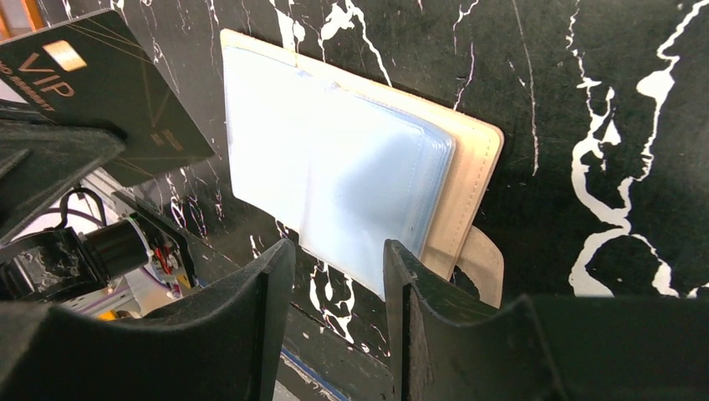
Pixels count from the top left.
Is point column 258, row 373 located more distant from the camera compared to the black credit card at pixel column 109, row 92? nope
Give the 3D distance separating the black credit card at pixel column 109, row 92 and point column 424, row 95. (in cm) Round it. 14 centimeters
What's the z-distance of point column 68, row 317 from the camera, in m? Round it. 0.04 meters
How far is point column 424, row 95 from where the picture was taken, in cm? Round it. 14 centimeters
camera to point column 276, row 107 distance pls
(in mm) 183 millimeters
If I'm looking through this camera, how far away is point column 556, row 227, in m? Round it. 0.12 meters
